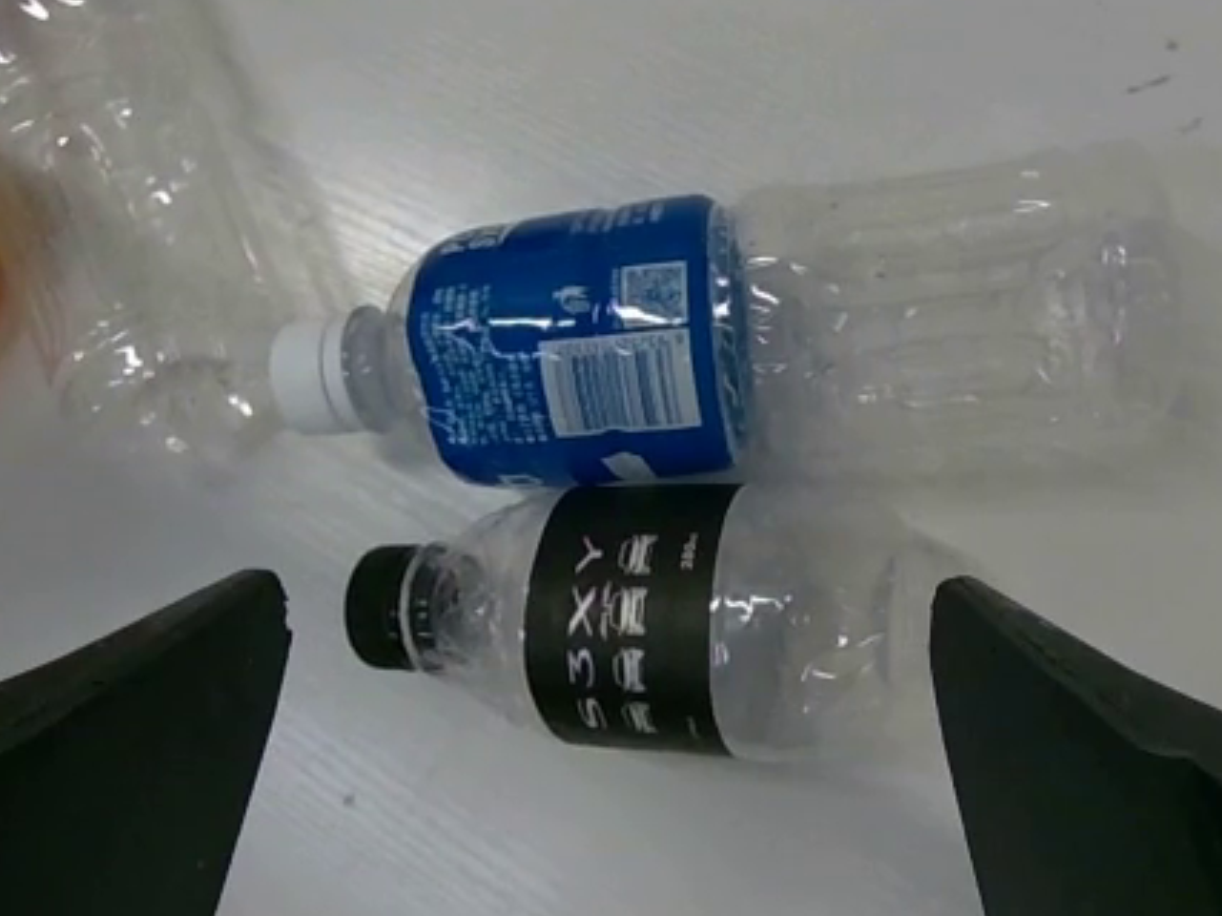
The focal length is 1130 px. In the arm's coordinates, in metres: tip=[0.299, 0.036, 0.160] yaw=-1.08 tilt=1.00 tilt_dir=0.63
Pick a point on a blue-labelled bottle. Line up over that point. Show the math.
Blue-labelled bottle: pixel (794, 336)
Going straight down, the gripper lands at: (708, 594)
Error right in the picture ≈ 0.013 m
Error up in the picture ≈ 0.067 m
Picture right, in the arm's axes = (cos(yaw), sin(yaw)) = (cos(-1.08), sin(-1.08)) = (0.471, -0.882)
Picture up, in the arm's axes = (-sin(yaw), cos(yaw)) = (0.882, 0.471)
Move = error right * picture right + error up * picture up = 0.013 * (0.471, -0.882) + 0.067 * (0.882, 0.471) = (0.065, 0.020) m
Goal = tip + move = (0.299, 0.036) + (0.065, 0.020) = (0.364, 0.056) m
Length of the move = sqrt(0.065^2 + 0.020^2) = 0.068 m
Lined up before the move (within 0.02 m)? 0.068 >= 0.02, so no
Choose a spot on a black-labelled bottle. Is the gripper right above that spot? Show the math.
Black-labelled bottle: pixel (679, 619)
Going straight down, the gripper lands at: (708, 594)
Error right in the picture ≈ -0.006 m
Error up in the picture ≈ -0.005 m
Picture right, in the arm's axes = (cos(yaw), sin(yaw)) = (cos(-1.08), sin(-1.08)) = (0.471, -0.882)
Picture up, in the arm's axes = (-sin(yaw), cos(yaw)) = (0.882, 0.471)
Move = error right * picture right + error up * picture up = -0.006 * (0.471, -0.882) + (-0.005) * (0.882, 0.471) = (-0.007, 0.003) m
Goal = tip + move = (0.299, 0.036) + (-0.007, 0.003) = (0.292, 0.039) m
Length of the move = sqrt((-0.007)^2 + 0.003^2) = 0.008 m
Lined up (within 0.02 m)? 0.008 < 0.02, so yes
